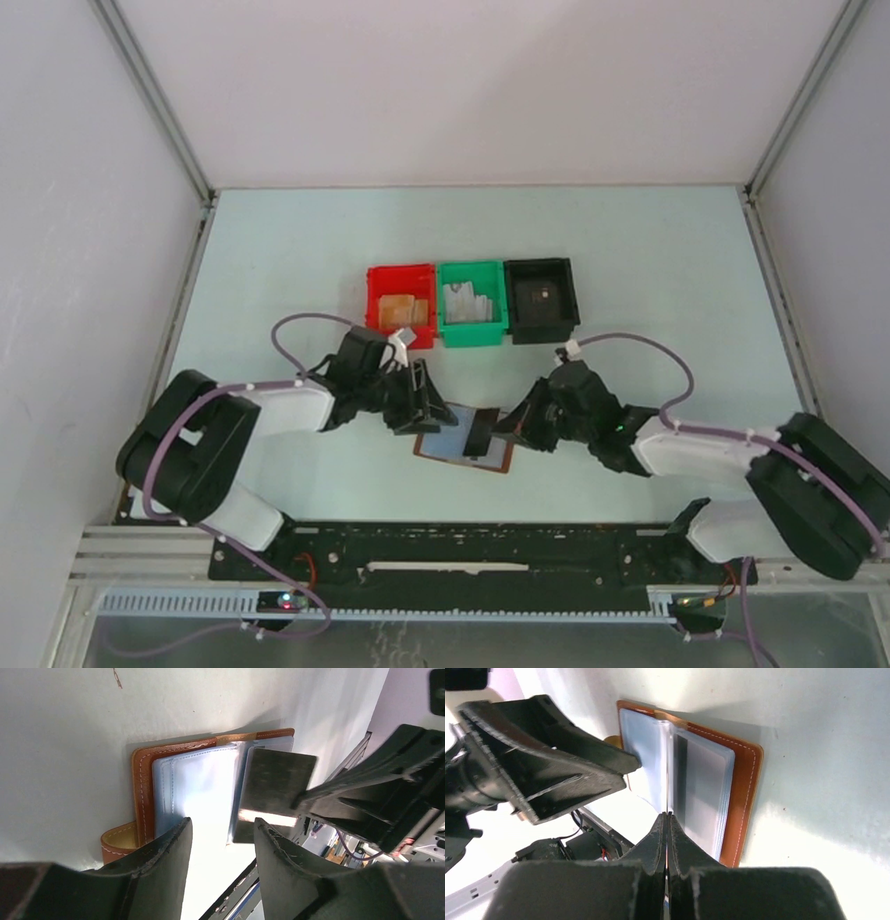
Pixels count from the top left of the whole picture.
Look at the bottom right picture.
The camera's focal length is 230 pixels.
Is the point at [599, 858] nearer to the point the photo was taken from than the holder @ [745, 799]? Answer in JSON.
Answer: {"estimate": false}
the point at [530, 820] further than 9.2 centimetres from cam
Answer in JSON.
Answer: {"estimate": true}
